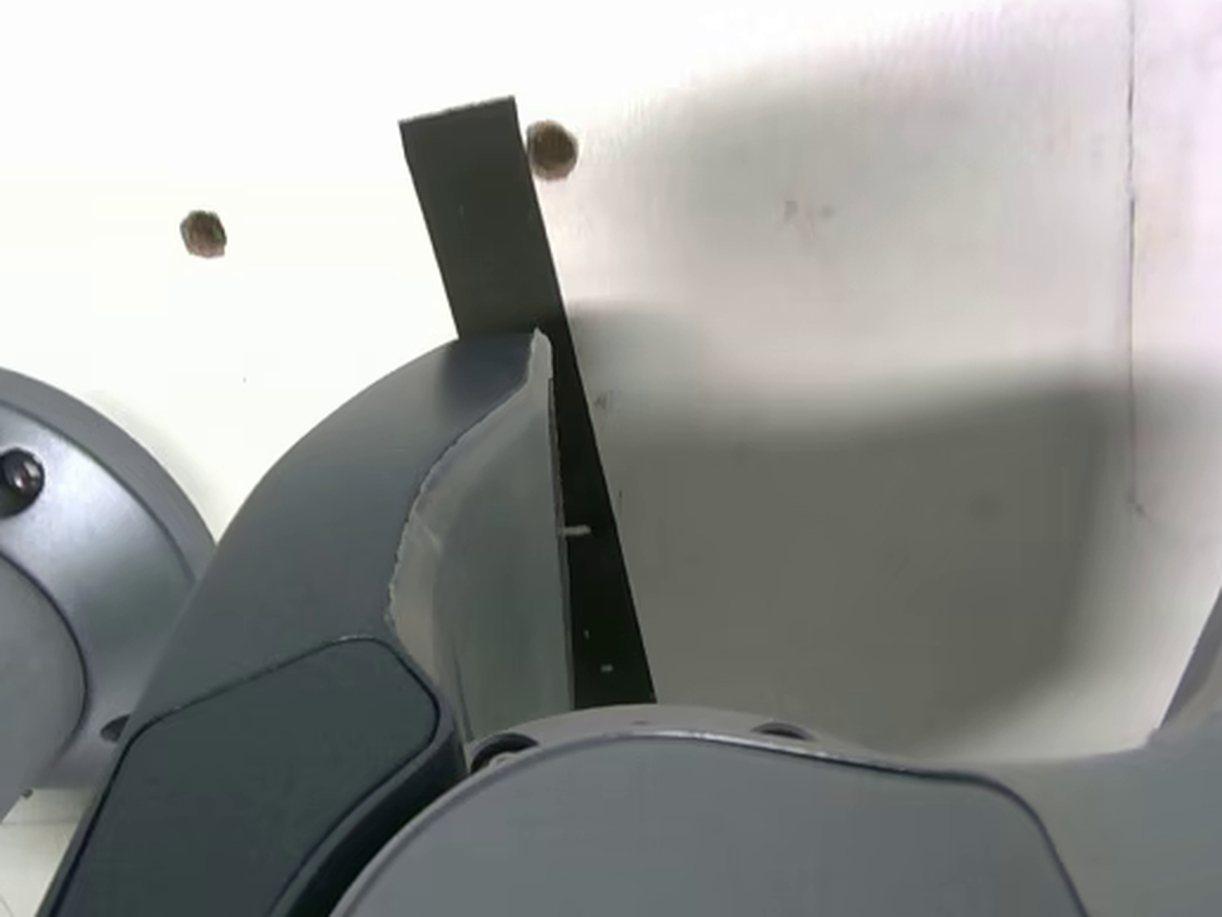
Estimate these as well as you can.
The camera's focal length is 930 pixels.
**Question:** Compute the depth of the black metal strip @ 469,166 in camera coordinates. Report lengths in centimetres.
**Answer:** 15.2

